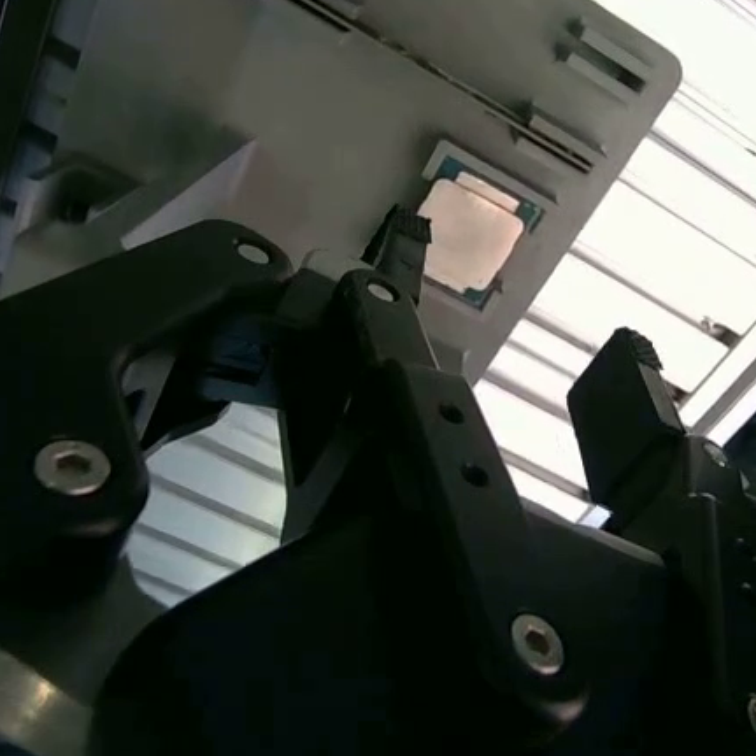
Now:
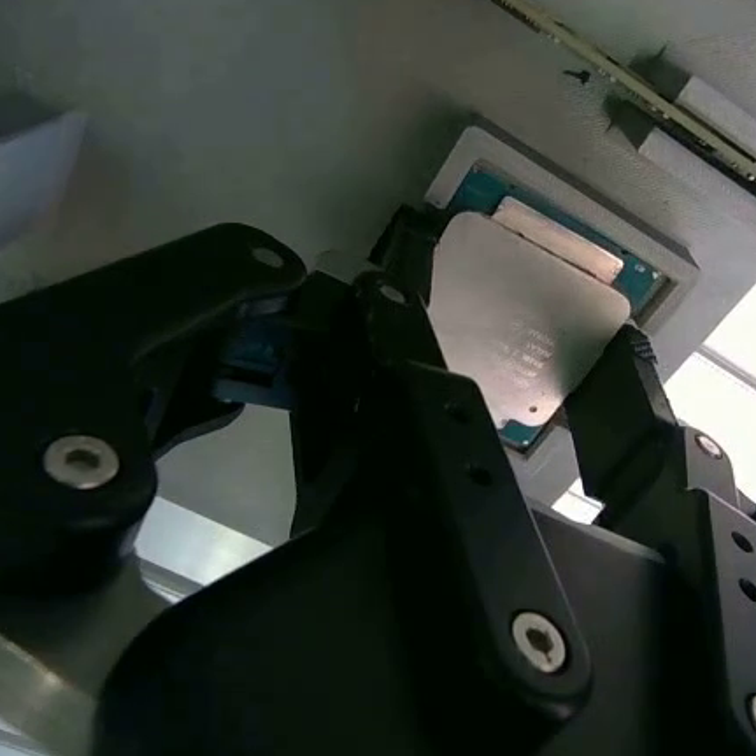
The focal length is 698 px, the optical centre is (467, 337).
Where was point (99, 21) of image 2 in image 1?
[265, 98]
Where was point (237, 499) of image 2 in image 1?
hidden
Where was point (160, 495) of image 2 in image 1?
hidden
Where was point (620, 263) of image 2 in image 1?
[517, 202]
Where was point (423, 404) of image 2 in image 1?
on the gripper
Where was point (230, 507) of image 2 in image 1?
hidden
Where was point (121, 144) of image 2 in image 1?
[272, 155]
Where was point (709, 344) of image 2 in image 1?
[575, 250]
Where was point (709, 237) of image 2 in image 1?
[564, 191]
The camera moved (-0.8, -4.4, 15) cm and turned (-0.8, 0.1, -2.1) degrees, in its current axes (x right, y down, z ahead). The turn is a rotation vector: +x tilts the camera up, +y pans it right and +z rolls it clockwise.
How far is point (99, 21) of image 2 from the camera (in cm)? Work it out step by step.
In image 1: (265, 98)
Lens distortion: small
Without the rotation = (265, 98) rotated by (0.8, -0.1, 2.1) degrees = (272, 80)
Disparity in x = 272 - 99 = 173 px
Pixels from centre = 272 - 467 = -195 px
Depth = (focal length × move right - pixels from centre × move ahead) / disparity = (698 × (-0.8) - (-195) × 15) / 173 = (-558.4 - (-2925)) / 173 = 2366.6 / 173 = 13.7 cm
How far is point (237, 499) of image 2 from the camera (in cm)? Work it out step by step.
In image 1: hidden, so can't triangulate
Depth ≈ 19.1 cm
